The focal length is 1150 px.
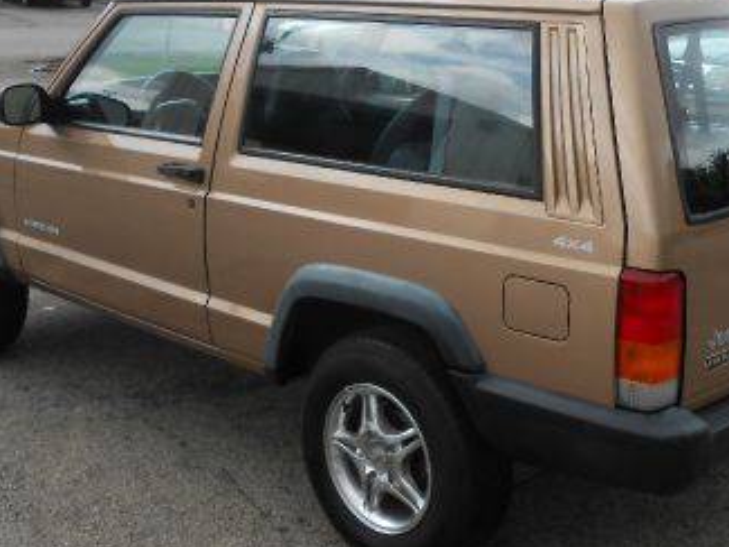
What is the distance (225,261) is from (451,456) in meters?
1.13

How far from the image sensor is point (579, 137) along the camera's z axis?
294 centimetres

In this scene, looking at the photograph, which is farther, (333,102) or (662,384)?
(333,102)

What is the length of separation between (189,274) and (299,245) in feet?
2.12

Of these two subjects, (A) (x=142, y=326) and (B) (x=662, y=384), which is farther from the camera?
(A) (x=142, y=326)

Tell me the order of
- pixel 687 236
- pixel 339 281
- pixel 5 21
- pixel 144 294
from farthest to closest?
pixel 5 21, pixel 144 294, pixel 339 281, pixel 687 236

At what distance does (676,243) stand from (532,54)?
2.20 feet

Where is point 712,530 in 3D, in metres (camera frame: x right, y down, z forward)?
(1.14, 0.85, 3.75)

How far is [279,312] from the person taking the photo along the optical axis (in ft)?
11.9

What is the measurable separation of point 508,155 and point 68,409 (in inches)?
98.4

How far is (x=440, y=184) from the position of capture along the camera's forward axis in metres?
3.24

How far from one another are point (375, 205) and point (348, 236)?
0.43ft

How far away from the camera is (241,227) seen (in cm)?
380

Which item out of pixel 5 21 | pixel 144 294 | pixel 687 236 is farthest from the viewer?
pixel 5 21

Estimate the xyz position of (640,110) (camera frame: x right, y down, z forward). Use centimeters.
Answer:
(71, -42, 287)

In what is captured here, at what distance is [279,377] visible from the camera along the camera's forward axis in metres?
3.81

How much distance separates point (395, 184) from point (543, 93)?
21.3 inches

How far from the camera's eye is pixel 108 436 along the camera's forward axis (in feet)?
15.1

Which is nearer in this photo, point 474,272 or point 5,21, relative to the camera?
point 474,272

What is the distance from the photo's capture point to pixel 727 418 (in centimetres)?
302

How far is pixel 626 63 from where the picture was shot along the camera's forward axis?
290 cm

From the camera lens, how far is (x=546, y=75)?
10.0 feet

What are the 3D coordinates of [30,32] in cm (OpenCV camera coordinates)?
(-757, -552, 2684)
